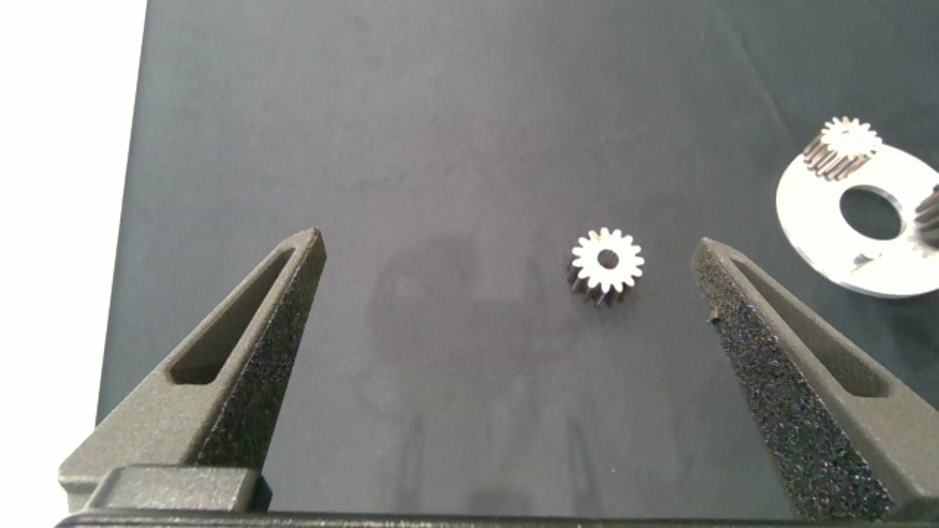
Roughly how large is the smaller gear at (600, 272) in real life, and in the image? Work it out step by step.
Physical size ≈ 4.9 cm
Edge pixels: (587, 296), (622, 236)
Size in the image = √((622 - 587)² + (296 - 236)²) = 69 px
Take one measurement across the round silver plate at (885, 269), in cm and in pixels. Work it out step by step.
Physical size ≈ 10.0 cm
Edge pixels: (781, 221), (913, 221)
Size in the image = 913 - 781 = 132 px
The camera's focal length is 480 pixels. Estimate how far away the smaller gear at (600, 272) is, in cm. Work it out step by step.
Distance = focal length · physical size / size in the image = 480 · 4.9 / 69 = 34.1 cm
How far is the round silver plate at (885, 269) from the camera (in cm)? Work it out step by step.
Distance = focal length · physical size / size in the image = 480 · 10.0 / 132 = 36.4 cm
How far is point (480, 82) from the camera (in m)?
0.445
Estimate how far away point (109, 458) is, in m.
0.064
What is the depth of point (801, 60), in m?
0.445
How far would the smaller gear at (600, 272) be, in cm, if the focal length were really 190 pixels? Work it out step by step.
Distance = focal length · physical size / size in the image = 190 · 4.9 / 69 = 13.5 cm
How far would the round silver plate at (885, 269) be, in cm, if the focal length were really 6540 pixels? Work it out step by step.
Distance = focal length · physical size / size in the image = 6540 · 10.0 / 132 = 495.5 cm
